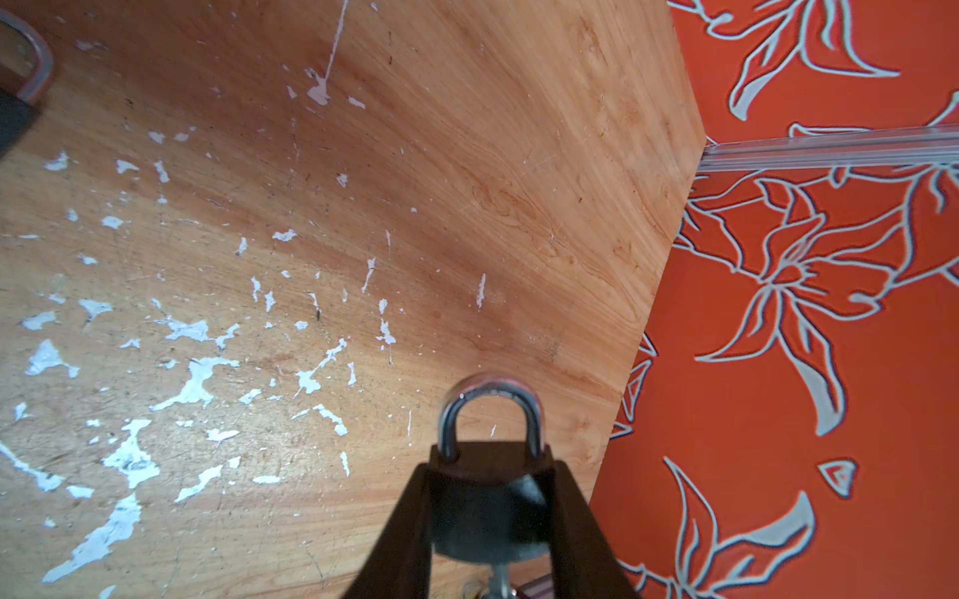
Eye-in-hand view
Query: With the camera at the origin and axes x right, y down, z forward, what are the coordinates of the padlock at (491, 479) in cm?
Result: 0.1, 4.3, 8.0
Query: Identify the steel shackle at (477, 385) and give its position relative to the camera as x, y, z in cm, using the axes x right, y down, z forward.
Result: -0.2, 2.3, 8.4
